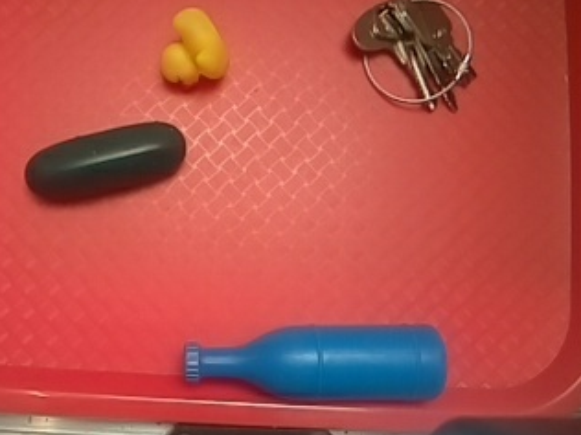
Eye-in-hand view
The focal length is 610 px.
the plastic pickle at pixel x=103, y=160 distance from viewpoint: 0.286 m
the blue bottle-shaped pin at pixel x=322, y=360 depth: 0.278 m
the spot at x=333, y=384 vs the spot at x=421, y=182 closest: the spot at x=333, y=384
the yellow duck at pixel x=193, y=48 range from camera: 0.307 m
